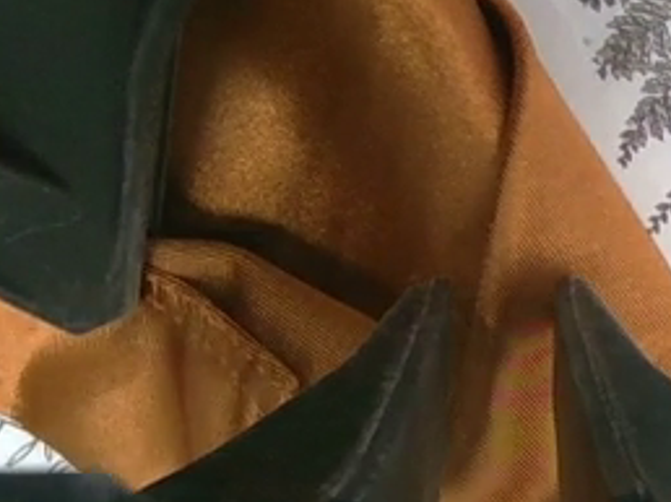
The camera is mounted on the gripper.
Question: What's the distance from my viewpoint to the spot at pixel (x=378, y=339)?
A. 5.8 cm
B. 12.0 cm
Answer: B

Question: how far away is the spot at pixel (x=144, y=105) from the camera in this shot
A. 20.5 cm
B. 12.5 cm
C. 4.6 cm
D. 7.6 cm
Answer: B

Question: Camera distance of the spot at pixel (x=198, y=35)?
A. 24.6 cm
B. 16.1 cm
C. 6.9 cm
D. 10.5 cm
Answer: B

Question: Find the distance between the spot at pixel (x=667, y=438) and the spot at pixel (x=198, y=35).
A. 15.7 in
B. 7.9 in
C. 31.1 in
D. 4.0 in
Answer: D

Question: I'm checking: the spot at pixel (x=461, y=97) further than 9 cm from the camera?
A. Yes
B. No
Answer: A

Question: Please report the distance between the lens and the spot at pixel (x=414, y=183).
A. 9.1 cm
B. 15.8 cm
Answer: B

